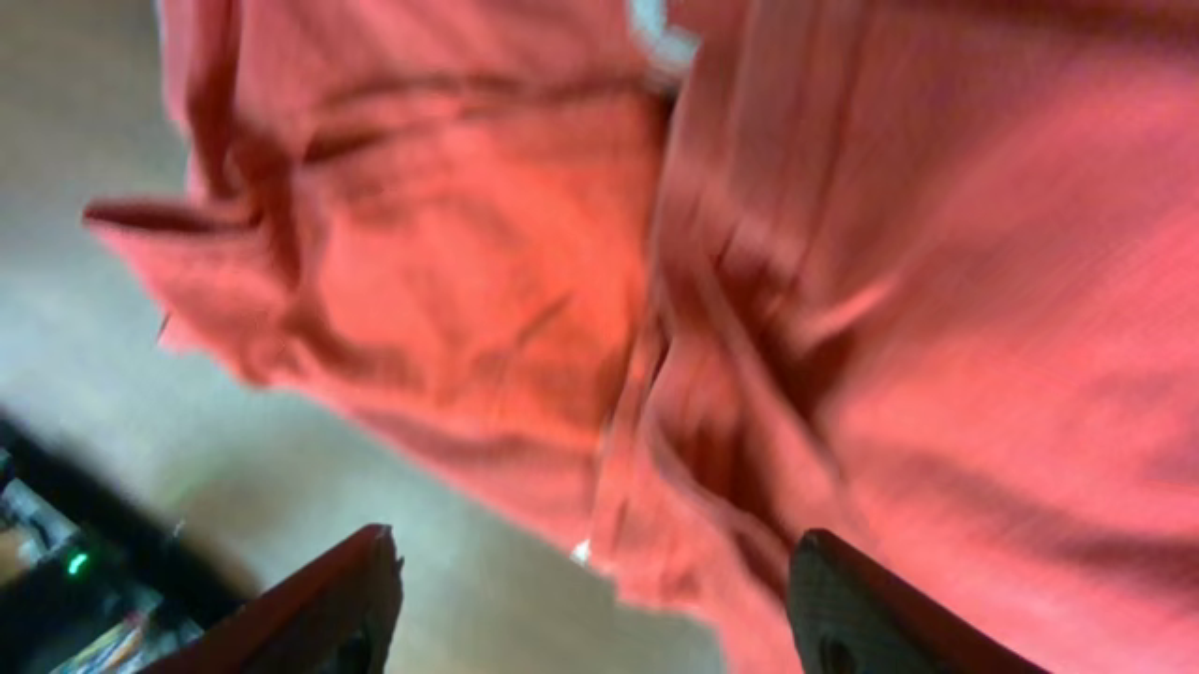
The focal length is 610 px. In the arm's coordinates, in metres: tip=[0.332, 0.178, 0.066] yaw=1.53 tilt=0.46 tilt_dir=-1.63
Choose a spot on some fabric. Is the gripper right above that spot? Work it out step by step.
Fabric: pixel (864, 306)
Where the gripper would land: (684, 423)
Gap right in the image ≈ 0.031 m
Gap up in the image ≈ 0.030 m
Image right, in the arm's axes = (cos(yaw), sin(yaw)) = (cos(1.53), sin(1.53)) = (0.041, 0.999)
Image up, in the arm's axes = (-sin(yaw), cos(yaw)) = (-0.999, 0.041)
Move = gap right × image right + gap up × image up = 0.031 × (0.041, 0.999) + 0.030 × (-0.999, 0.041) = (-0.029, 0.032) m
New position = tip + move = (0.332, 0.178) + (-0.029, 0.032) = (0.303, 0.210) m
Length of the move = √((-0.029)² + 0.032²) = 0.043 m
Lined up (within 0.02 m)? 0.043 ≥ 0.02, so no
